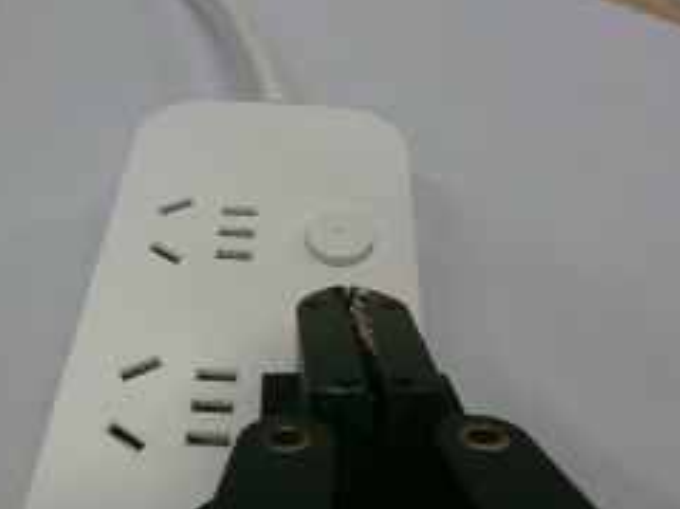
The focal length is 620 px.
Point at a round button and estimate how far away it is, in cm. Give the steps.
Position in the image: (340, 237)
Edges: (305, 237), (374, 237)
Span in the image = 374 - 305 = 69 px
Physical span ≈ 1.5 cm
Distance = focal length × physical span / span in the image = 620 × 1.5 / 69 = 13.5 cm
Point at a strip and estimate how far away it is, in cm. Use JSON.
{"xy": [246, 291], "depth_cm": 12.4}
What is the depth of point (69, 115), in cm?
21.4
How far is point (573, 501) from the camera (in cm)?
6.2
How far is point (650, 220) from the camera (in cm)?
18.8
